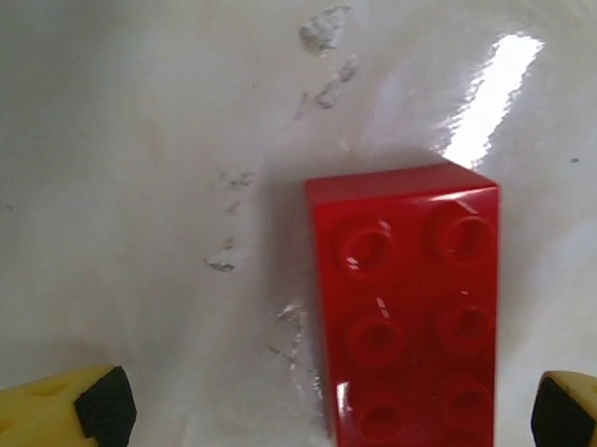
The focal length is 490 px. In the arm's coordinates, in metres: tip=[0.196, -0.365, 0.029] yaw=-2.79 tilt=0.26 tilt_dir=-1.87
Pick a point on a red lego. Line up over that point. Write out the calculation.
Red lego: at (406, 237)
Where the gripper would land: (331, 393)
Gap right in the picture: about 0.012 m
Gap up in the picture: about 0.032 m
Picture right, in the arm's axes = (cos(yaw), sin(yaw)) = (cos(-2.79), sin(-2.79)) = (-0.939, -0.344)
Picture up, in the arm's axes = (-sin(yaw), cos(yaw)) = (0.344, -0.939)
Move = gap right * picture right + gap up * picture up = 0.012 * (-0.939, -0.344) + 0.032 * (0.344, -0.939) = (0.000, -0.034) m
New position = tip + move = (0.196, -0.365) + (0.000, -0.034) = (0.196, -0.399) m
Length of the move = sqrt(0.000^2 + (-0.034)^2) = 0.034 m
Lined up already (within 0.02 m)? 0.034 >= 0.02, so no
